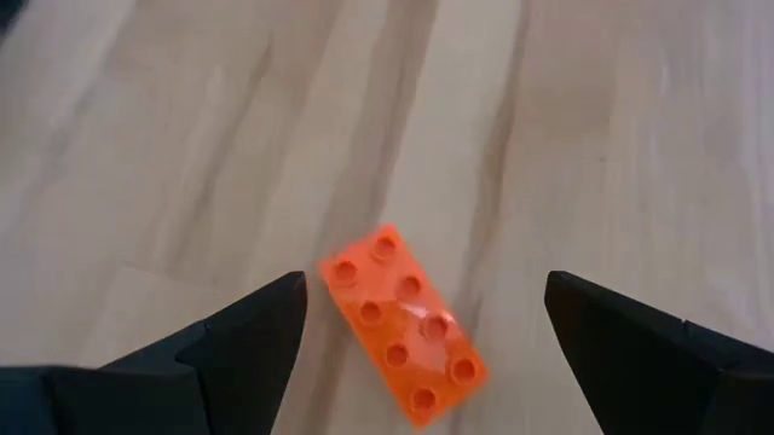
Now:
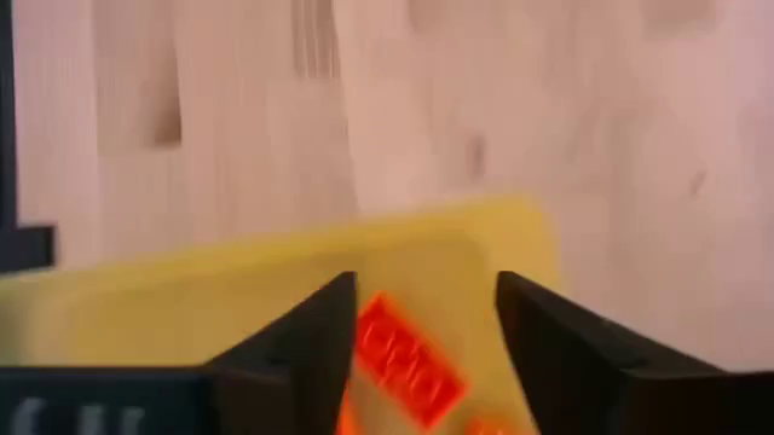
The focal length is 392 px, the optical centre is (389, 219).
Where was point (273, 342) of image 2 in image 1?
on the gripper
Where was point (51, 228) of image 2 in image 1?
out of view
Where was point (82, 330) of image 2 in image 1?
out of view
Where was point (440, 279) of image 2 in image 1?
out of view
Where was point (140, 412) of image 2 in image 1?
on the gripper
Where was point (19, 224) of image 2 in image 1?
out of view
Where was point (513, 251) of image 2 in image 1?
out of view
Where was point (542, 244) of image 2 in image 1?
out of view
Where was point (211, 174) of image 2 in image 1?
out of view
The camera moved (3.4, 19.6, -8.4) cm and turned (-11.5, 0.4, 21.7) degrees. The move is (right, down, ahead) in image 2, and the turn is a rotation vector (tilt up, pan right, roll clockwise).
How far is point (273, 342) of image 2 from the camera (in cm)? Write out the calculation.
Match in image 1: it moves with the camera, so can't triangulate
Depth: about 6.5 cm
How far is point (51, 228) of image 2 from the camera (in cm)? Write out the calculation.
Match in image 1: out of view, so can't triangulate
Depth: about 21.3 cm
